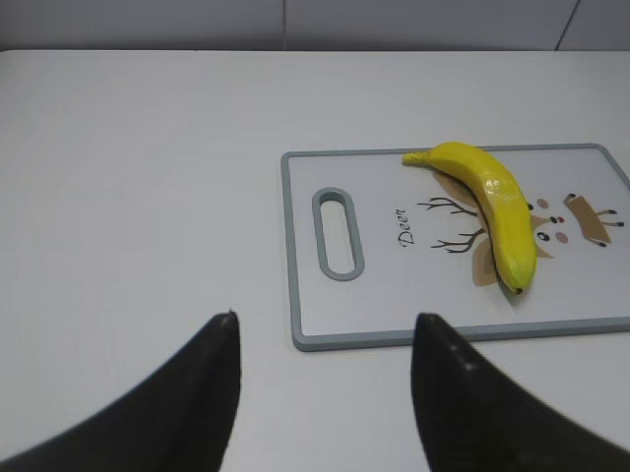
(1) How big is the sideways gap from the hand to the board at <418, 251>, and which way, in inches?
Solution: Just about 3.5 inches to the right.
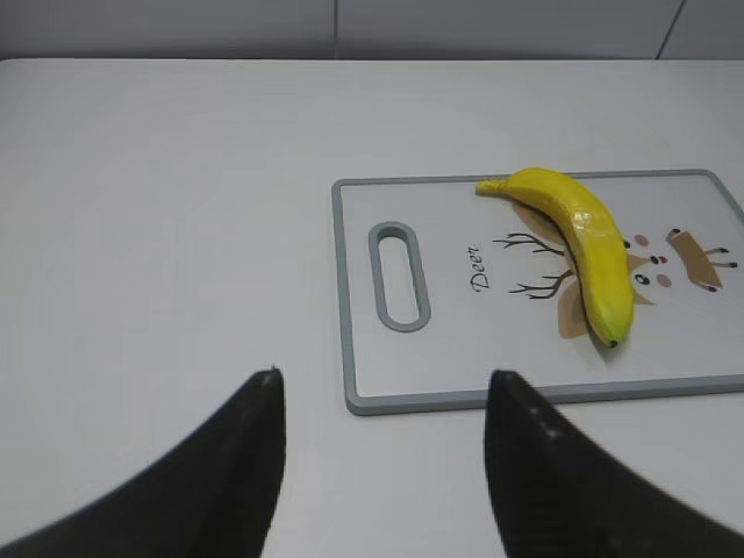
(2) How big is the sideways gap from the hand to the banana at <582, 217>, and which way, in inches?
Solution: Just about 6.3 inches to the right.
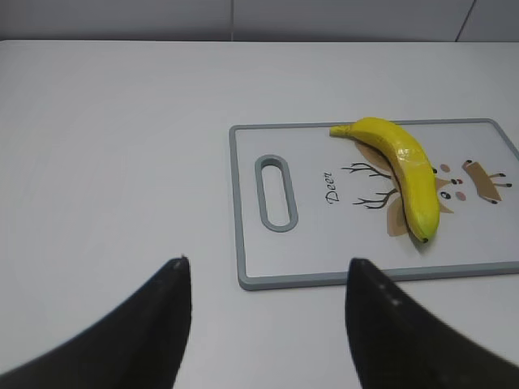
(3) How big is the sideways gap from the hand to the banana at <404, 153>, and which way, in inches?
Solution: Just about 6.2 inches to the right.
